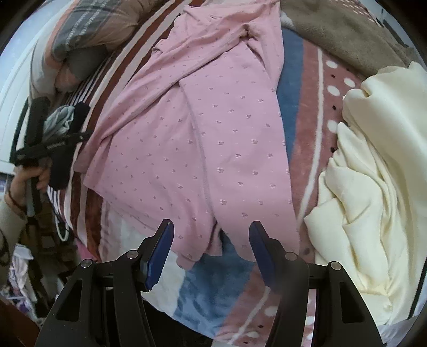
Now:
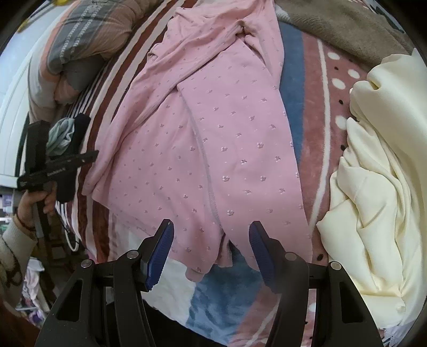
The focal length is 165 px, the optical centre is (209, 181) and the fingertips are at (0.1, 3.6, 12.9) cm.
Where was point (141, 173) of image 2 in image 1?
[138, 162]
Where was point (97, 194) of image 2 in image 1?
[93, 181]
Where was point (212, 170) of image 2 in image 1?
[208, 161]
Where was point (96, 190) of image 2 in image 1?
[92, 178]
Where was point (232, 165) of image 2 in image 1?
[227, 158]
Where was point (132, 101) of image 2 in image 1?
[133, 92]
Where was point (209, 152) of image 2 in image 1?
[206, 144]
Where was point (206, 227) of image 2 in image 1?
[199, 216]
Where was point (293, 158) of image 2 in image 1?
[285, 156]
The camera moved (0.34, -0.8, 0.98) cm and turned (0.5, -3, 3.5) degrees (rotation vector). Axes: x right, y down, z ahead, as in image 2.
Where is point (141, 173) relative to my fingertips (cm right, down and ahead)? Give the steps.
In image 1: (138, 162)
Lens distortion: small
Without the rotation = (138, 162) rotated by (-0.5, 3, -3.5) degrees = (147, 168)
Shift in x = 147 - 141 = 6 px, too small to triangulate
Depth ≈ 23.4 cm
Right of the camera ≈ -10.4 cm
Down from the camera ≈ -1.3 cm
Offset = (right, down, depth) - fingertips = (-10.4, -1.3, 23.4) - (0.1, 3.6, 12.9) = (-10.5, -4.9, 10.5) cm
If I closed now, would that point be between the fingertips? no
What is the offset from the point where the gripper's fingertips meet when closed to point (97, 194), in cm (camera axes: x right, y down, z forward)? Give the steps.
In image 1: (93, 181)
Lens distortion: too large to triangulate
Depth ≈ 26.2 cm
Right of the camera ≈ -21.5 cm
Down from the camera ≈ 2.4 cm
Offset = (right, down, depth) - fingertips = (-21.5, 2.4, 26.2) - (0.1, 3.6, 12.9) = (-21.6, -1.2, 13.3) cm
If I closed now, would that point be between the fingertips? no
